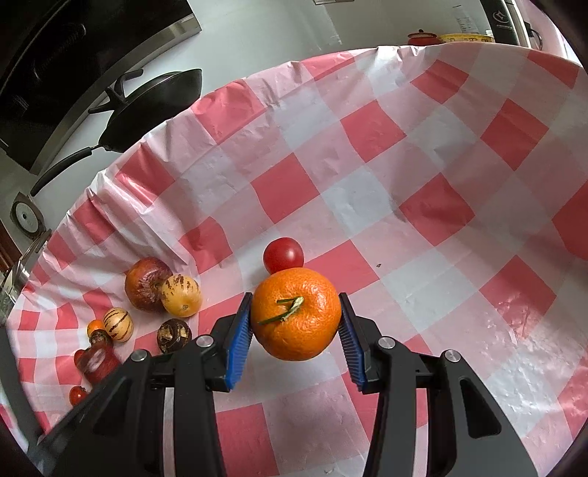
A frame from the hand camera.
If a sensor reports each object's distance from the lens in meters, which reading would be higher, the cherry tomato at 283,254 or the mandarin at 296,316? The cherry tomato
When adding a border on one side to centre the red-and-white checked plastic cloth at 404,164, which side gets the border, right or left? Right
